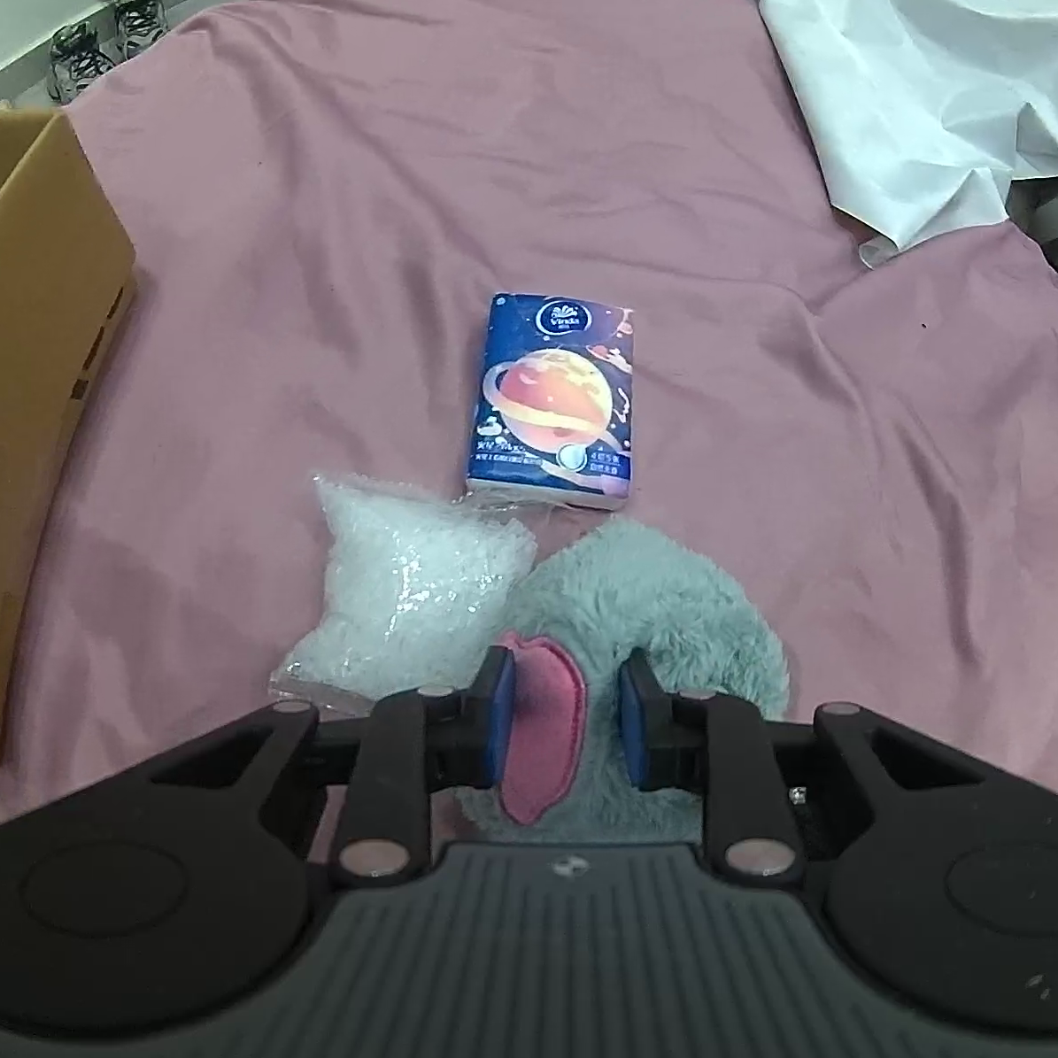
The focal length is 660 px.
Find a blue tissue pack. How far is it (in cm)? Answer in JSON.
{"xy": [553, 405], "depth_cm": 20.8}
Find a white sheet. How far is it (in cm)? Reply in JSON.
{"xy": [930, 50], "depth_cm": 38.7}
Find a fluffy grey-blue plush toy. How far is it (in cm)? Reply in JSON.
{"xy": [664, 608], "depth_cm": 15.0}
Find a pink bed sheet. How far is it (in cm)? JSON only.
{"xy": [443, 183], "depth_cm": 25.1}
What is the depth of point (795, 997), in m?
0.04
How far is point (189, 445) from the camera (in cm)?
19.8
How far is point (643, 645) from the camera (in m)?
0.14
